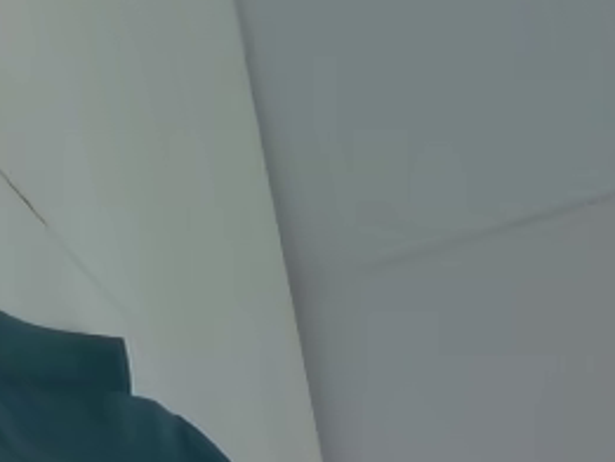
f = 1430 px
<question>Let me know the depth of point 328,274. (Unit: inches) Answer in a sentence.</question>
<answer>Point 328,274 is at a depth of 39.7 inches.</answer>
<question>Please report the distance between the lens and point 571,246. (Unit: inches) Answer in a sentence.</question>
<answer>The depth of point 571,246 is 38.4 inches.</answer>
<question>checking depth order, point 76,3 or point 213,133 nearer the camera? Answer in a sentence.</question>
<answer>For point 76,3 versus point 213,133, closer to the camera is point 76,3.</answer>
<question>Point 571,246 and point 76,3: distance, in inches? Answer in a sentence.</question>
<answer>The distance of point 571,246 from point 76,3 is about 17.1 inches.</answer>
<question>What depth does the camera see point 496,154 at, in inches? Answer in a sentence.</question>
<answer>From the look of it, point 496,154 is 40.2 inches from the camera.</answer>
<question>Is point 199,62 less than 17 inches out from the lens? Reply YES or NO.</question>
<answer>NO</answer>
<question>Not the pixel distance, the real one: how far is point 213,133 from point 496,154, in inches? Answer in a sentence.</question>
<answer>The segment joining point 213,133 and point 496,154 has a length of 8.9 inches.</answer>
